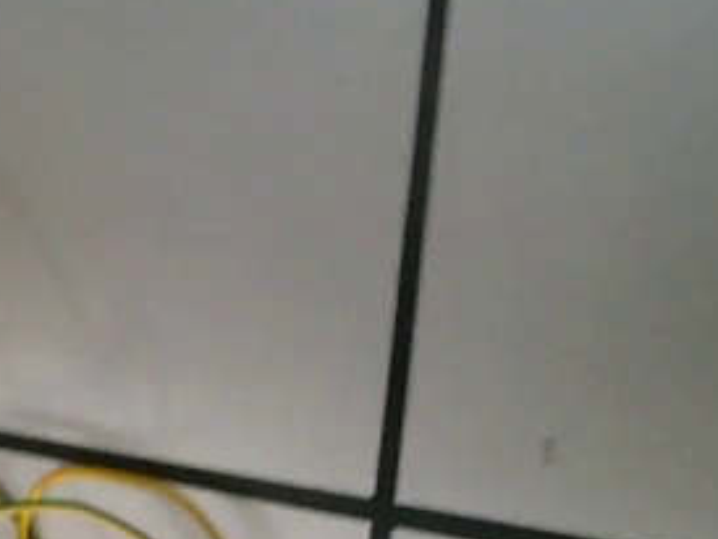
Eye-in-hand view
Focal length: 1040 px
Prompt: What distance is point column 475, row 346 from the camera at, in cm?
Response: 16.4cm

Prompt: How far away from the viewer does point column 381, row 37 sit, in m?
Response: 0.177m

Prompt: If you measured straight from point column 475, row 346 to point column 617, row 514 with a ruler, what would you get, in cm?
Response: 3.2cm

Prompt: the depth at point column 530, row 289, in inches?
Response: 6.4in

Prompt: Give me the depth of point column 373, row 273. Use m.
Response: 0.172m

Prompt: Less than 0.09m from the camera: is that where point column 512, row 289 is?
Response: no

